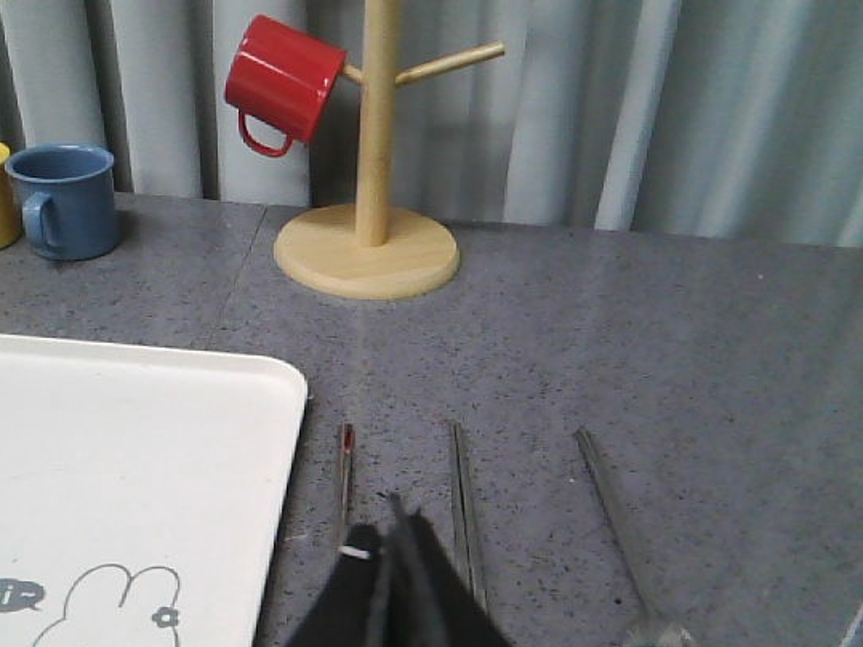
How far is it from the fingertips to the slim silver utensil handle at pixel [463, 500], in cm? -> 30.3 centimetres
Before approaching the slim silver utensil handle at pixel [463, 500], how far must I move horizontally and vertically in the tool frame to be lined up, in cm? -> 4.0 centimetres to the right; 14.0 centimetres down
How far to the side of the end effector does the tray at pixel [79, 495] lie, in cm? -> 15.5 centimetres to the left
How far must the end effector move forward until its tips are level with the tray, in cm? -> 25.2 centimetres
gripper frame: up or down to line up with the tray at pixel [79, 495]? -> down
